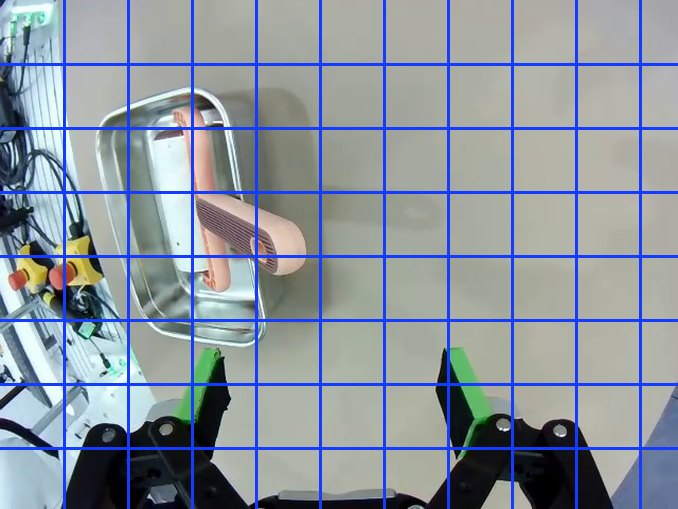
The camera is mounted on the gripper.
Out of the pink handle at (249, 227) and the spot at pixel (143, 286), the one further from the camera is the spot at pixel (143, 286).
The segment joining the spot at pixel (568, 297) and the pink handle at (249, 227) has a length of 22 cm.
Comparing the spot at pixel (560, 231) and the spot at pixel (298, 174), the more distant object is the spot at pixel (298, 174).
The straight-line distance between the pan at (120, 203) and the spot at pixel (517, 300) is 31 cm.
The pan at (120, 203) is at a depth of 27 cm.
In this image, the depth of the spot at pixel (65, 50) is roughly 27 cm.
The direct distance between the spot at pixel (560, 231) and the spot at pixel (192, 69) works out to 29 cm.
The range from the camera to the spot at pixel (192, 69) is 25 cm.
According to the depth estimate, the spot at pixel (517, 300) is 26 cm from the camera.
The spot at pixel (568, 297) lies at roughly 25 cm from the camera.
